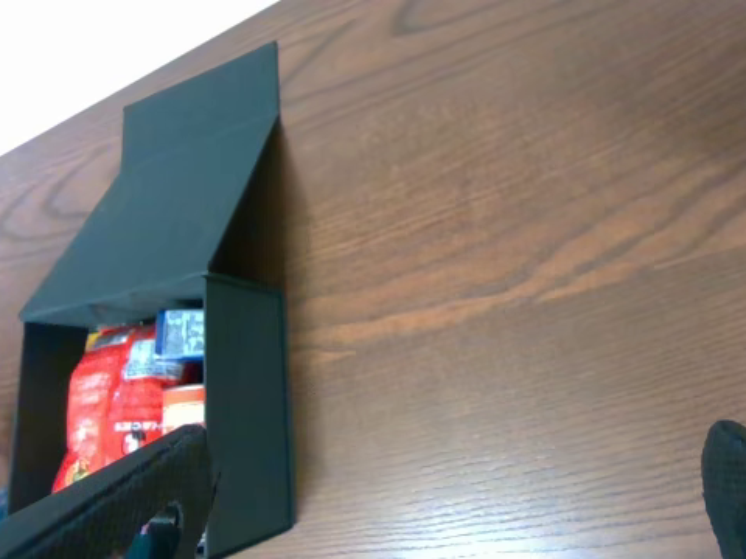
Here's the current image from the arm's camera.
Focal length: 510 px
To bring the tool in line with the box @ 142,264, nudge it left.
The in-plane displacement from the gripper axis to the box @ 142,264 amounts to 23.5 centimetres left and 7.8 centimetres down.
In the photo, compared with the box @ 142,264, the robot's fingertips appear lower.
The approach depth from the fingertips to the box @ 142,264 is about 27.5 centimetres.
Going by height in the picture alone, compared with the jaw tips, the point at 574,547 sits lower.
